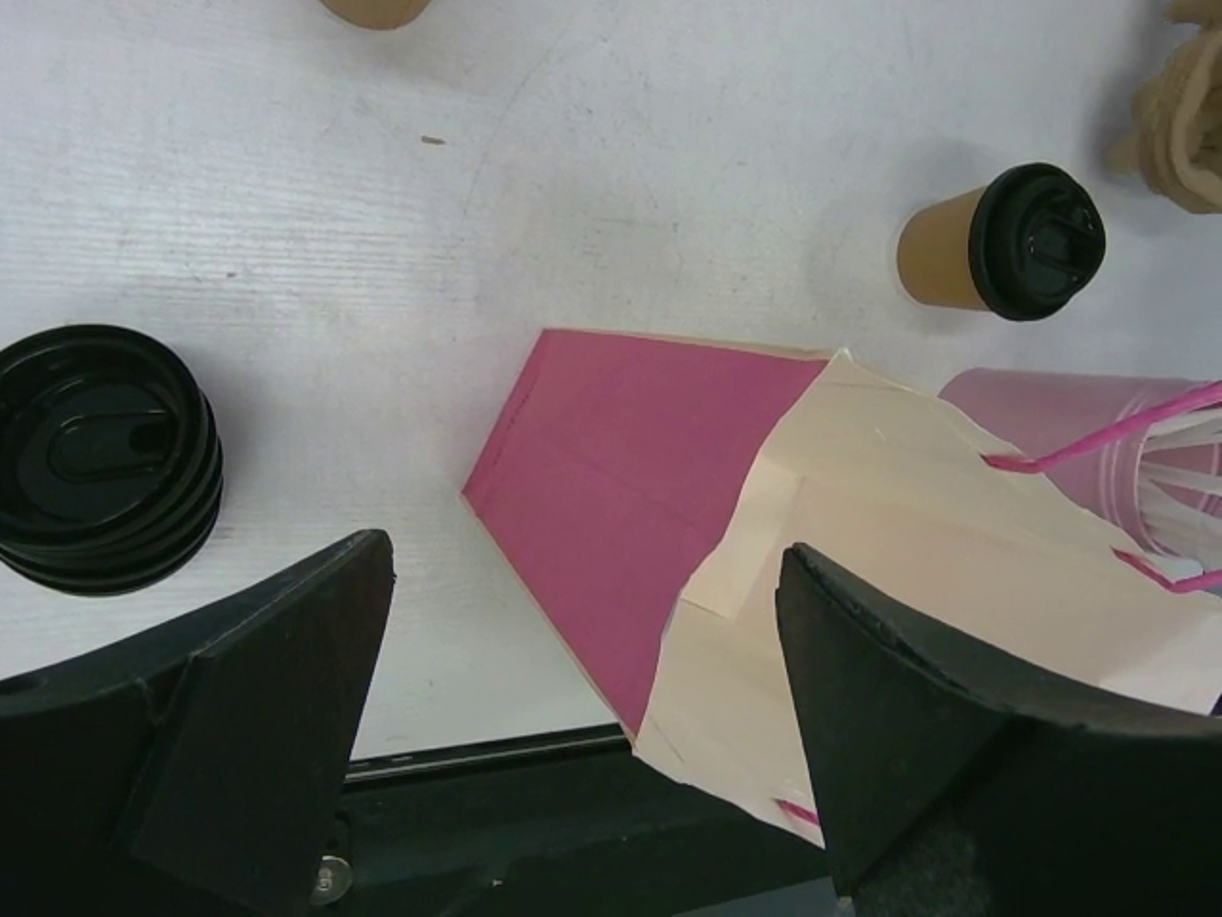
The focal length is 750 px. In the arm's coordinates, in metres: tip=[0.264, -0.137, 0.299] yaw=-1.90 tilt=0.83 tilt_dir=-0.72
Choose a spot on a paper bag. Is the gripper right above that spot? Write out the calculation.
Paper bag: pixel (652, 472)
Where the gripper would land: (405, 432)
Error right in the image: about 0.050 m
Error up in the image: about 0.004 m
Image right, in the arm's axes = (cos(yaw), sin(yaw)) = (cos(-1.90), sin(-1.90)) = (-0.323, -0.946)
Image up, in the arm's axes = (-sin(yaw), cos(yaw)) = (0.946, -0.323)
Move = error right * image right + error up * image up = 0.050 * (-0.323, -0.946) + 0.004 * (0.946, -0.323) = (-0.012, -0.049) m
Goal = tip + move = (0.264, -0.137) + (-0.012, -0.049) = (0.252, -0.186) m
Length of the move = sqrt((-0.012)^2 + (-0.049)^2) = 0.050 m
Lined up (within 0.02 m)? 0.050 >= 0.02, so no
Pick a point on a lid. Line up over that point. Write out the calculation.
Lid: pixel (1037, 243)
Where the gripper would land: (405, 432)
Error right in the image: about 0.339 m
Error up in the image: about 0.107 m
Image right, in the arm's axes = (cos(yaw), sin(yaw)) = (cos(-1.90), sin(-1.90)) = (-0.323, -0.946)
Image up, in the arm's axes = (-sin(yaw), cos(yaw)) = (0.946, -0.323)
Move = error right * image right + error up * image up = 0.339 * (-0.323, -0.946) + 0.107 * (0.946, -0.323) = (-0.008, -0.355) m
Goal = tip + move = (0.264, -0.137) + (-0.008, -0.355) = (0.256, -0.492) m
Length of the move = sqrt((-0.008)^2 + (-0.355)^2) = 0.355 m
Lined up before moving (within 0.02 m)? 0.355 >= 0.02, so no
